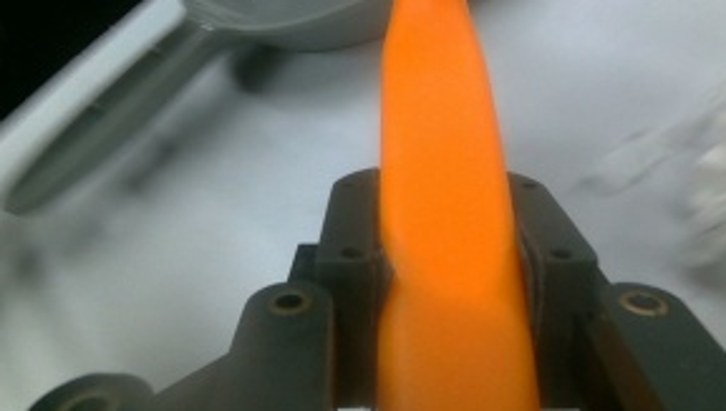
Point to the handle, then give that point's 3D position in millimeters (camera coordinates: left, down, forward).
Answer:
[447,248], at (-12, 6, 79)

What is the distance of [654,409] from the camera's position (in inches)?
2.05

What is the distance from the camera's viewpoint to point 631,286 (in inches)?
2.81

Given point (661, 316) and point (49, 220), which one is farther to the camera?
point (49, 220)

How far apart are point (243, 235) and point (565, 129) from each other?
0.12 meters

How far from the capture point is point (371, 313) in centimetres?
7.7

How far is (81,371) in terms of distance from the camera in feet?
0.66

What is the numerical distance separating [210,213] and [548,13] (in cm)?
14.6

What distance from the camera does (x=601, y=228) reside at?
5.54 inches

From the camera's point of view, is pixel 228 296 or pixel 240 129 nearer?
pixel 228 296

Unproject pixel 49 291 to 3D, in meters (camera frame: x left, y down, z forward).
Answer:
(0.131, 0.036, 0.236)

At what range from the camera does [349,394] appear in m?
0.08

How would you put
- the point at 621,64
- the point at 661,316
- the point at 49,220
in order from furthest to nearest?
the point at 49,220
the point at 621,64
the point at 661,316

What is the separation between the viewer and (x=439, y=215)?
81 mm

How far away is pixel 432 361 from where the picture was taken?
7.1cm

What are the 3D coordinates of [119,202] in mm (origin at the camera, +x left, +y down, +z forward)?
(107, -1, 246)

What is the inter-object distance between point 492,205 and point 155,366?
0.15 metres

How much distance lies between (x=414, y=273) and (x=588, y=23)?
0.461ft
